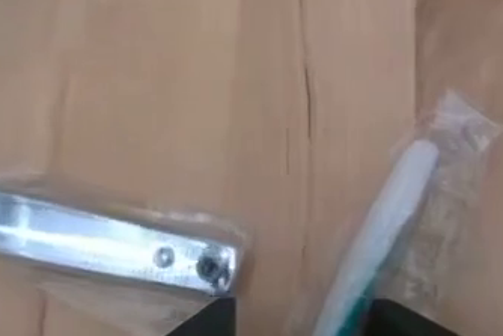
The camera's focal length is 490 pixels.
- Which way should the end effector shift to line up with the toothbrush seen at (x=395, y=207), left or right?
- Right.
